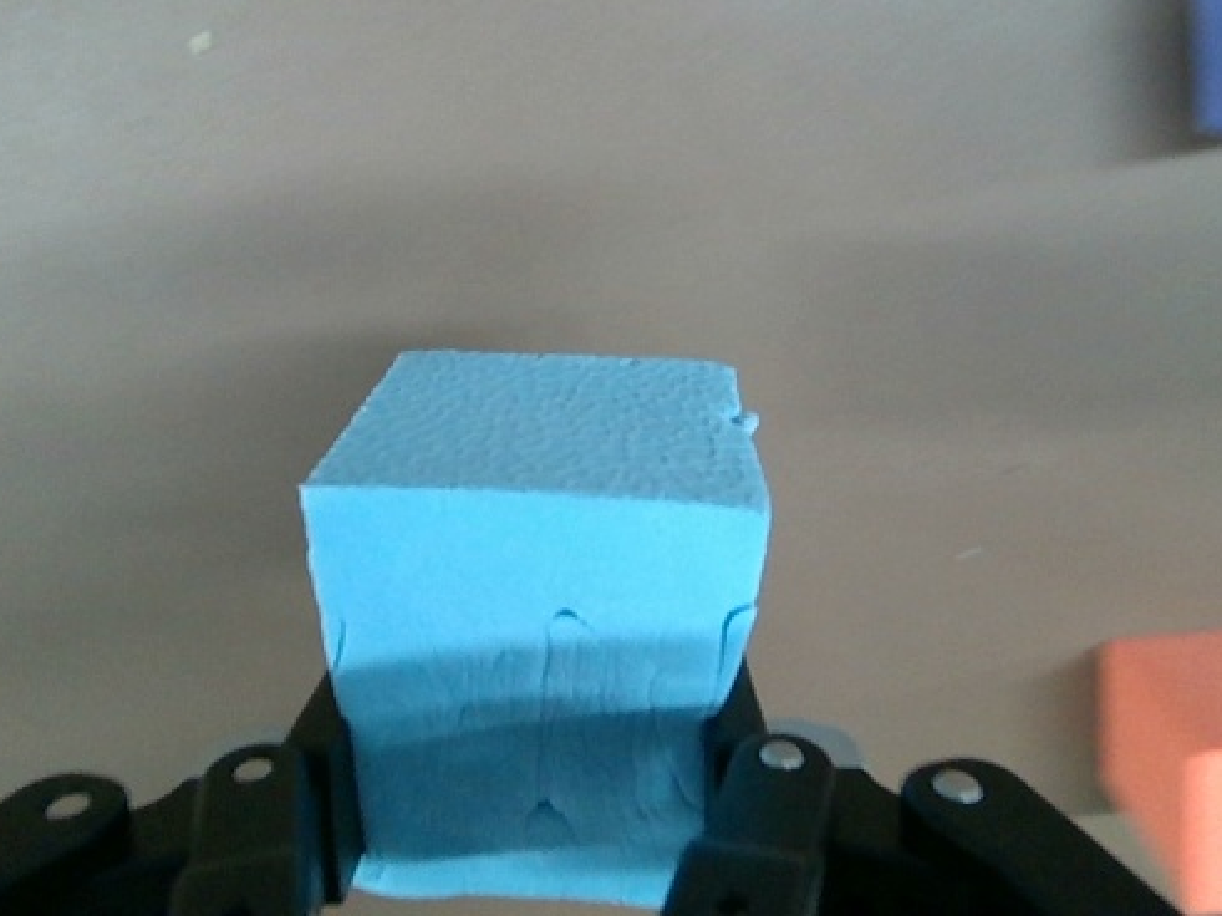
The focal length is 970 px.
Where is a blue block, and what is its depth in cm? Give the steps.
Pixel: (536, 528)
Edge pixels: (322, 621), (748, 635)
Size in the image = sqrt((748 - 322)^2 + (635 - 621)^2) = 426 px
True size: about 5.3 cm
Depth = focal length * true size / size in the image = 970 * 5.3 / 426 = 12.1 cm
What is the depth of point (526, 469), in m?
0.12
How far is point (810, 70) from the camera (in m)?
0.29
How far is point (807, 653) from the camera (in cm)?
34.8
